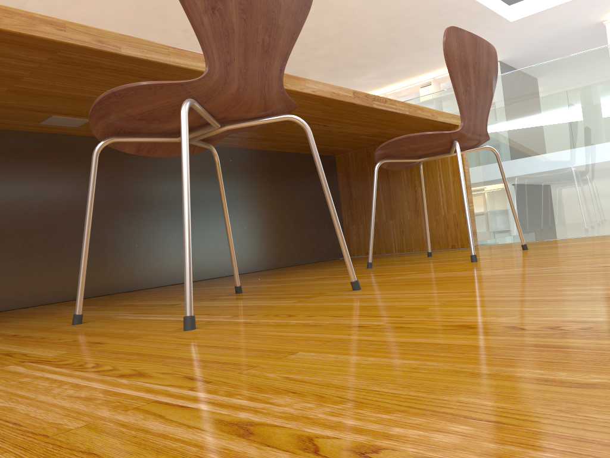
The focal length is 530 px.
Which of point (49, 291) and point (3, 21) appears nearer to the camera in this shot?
point (3, 21)

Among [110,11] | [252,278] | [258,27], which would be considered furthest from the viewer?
[110,11]

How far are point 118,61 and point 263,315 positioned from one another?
722 mm

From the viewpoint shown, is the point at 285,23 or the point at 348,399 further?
the point at 285,23

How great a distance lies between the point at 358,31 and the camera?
715 cm

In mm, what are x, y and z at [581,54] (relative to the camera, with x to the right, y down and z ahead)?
(1151, -726, 2201)

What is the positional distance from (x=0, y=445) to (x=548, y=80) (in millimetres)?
2437

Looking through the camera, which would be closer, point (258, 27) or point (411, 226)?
point (258, 27)

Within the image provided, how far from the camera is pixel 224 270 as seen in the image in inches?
88.0

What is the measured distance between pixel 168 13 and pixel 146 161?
4945mm

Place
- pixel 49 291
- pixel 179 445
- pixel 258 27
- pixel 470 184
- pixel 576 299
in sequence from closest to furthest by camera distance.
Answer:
pixel 179 445
pixel 576 299
pixel 258 27
pixel 49 291
pixel 470 184

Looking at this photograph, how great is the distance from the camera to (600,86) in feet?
7.10

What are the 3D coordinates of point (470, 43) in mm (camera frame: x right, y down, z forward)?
(502, -562, 1606)

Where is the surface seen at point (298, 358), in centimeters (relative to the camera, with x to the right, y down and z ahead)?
(-1, 12, 49)

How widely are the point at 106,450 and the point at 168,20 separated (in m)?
6.86

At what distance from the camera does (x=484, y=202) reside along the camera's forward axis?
8.10 ft

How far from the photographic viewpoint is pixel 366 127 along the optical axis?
2.23 m

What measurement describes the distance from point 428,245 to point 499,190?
0.63 meters

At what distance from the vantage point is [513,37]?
7725 millimetres

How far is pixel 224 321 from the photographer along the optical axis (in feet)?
2.65

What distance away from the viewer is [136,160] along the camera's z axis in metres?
1.98

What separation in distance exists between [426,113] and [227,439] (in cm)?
204

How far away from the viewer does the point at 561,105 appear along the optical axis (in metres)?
2.25
